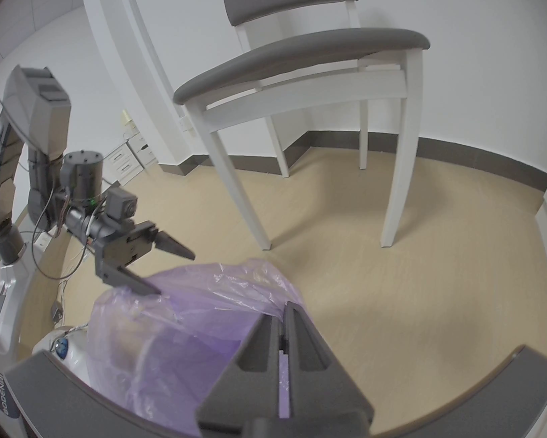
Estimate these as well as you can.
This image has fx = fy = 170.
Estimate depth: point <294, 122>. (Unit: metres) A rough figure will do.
I'd estimate 0.73 metres.
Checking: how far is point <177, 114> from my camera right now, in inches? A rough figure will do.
Maybe 35 inches.
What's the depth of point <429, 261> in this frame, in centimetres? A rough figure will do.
That's 32 centimetres.
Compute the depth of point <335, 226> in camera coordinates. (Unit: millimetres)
Point <335, 226> sits about 492 millimetres away.
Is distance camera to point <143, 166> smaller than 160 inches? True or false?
true
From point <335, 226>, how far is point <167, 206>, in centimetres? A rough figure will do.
Looks like 93 centimetres.
